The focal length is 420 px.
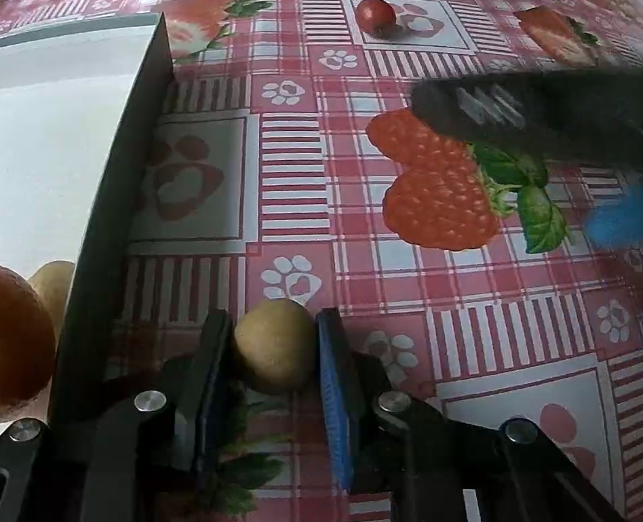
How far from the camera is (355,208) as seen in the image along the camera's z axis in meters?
0.156

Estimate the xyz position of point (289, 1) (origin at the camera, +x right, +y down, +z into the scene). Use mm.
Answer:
(-17, -164, 228)

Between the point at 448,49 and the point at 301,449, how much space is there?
0.215 meters

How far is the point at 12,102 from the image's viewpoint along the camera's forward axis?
172mm

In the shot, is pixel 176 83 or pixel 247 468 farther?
pixel 176 83

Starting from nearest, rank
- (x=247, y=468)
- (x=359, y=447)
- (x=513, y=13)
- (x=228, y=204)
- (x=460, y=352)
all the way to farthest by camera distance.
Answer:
(x=359, y=447), (x=247, y=468), (x=460, y=352), (x=228, y=204), (x=513, y=13)

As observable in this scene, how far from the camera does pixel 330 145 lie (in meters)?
0.170

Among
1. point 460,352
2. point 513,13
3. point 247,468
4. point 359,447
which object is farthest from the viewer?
point 513,13

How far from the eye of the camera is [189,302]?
0.134m

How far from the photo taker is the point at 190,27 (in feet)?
0.691

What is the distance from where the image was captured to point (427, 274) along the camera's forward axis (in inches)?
5.74

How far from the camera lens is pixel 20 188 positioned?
147mm

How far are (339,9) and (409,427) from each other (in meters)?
0.239

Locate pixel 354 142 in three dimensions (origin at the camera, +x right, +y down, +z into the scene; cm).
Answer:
(1.4, -5.0, 17.1)

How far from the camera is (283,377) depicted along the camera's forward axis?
10.8 cm

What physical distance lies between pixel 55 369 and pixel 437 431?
87mm

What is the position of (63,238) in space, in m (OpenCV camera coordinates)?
(-0.098, -0.006, 0.138)

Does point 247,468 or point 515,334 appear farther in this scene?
point 515,334

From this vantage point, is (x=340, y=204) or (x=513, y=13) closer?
(x=340, y=204)

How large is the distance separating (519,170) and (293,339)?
13.0 cm

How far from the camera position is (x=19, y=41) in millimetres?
155

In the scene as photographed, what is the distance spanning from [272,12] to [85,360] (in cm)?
21.7

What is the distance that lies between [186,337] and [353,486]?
0.078m
